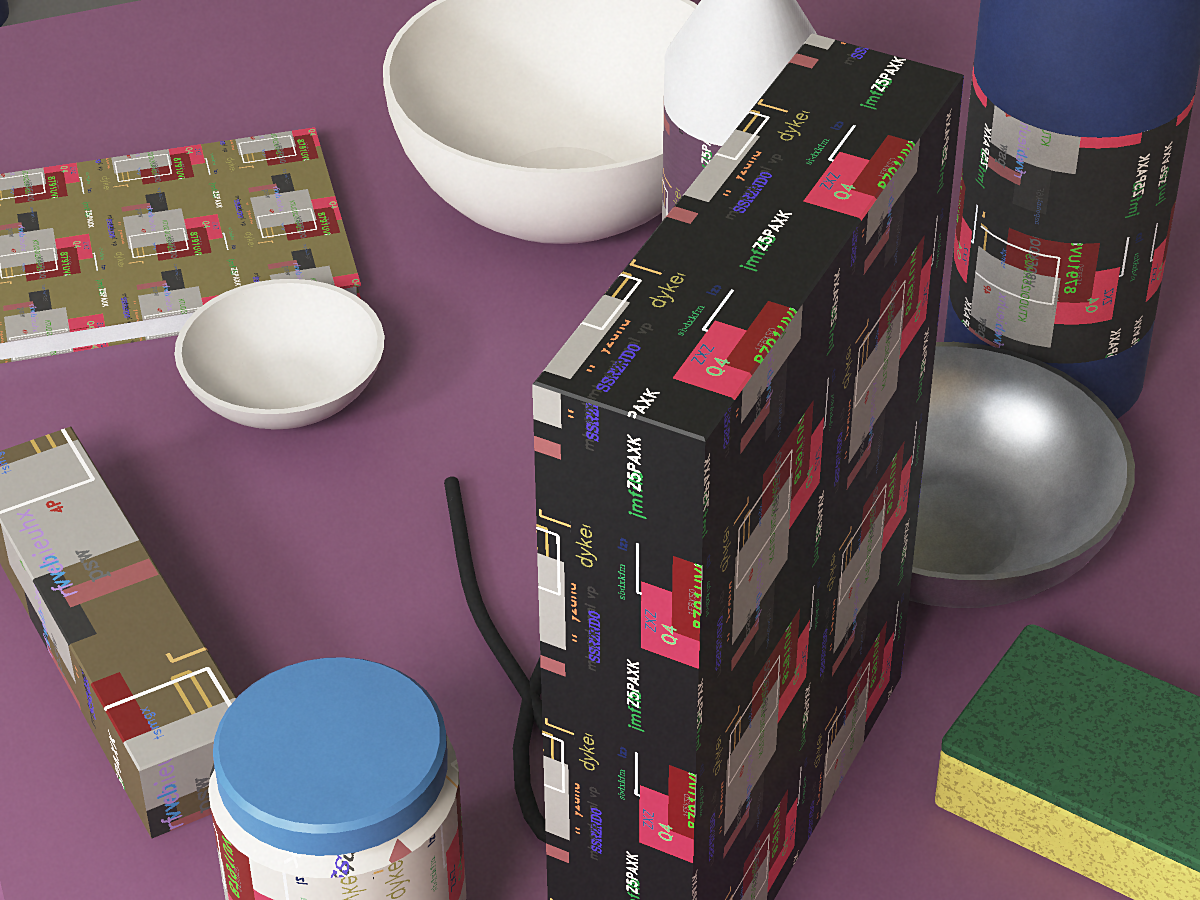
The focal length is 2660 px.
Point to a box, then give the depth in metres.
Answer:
[742, 488], 0.758 metres

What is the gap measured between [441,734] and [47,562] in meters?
0.24

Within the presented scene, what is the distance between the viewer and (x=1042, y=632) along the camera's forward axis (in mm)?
997

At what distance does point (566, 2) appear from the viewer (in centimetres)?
127.6

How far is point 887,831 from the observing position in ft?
3.19

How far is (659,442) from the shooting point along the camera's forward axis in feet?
2.37

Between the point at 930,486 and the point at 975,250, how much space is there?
0.10 metres

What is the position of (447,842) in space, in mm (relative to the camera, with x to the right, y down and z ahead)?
(-50, 128, 864)

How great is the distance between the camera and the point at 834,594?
0.89m

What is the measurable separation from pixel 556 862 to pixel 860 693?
158mm

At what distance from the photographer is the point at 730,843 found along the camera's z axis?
2.851ft

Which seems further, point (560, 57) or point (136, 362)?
point (560, 57)

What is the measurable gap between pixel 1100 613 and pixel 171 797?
0.37 metres

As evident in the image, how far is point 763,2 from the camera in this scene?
3.492 feet

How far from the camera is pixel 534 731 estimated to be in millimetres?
1010

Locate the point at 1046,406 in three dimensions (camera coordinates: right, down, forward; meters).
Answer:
(0.185, -0.018, 1.099)

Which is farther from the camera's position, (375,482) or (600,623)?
(375,482)

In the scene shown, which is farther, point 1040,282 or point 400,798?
point 1040,282
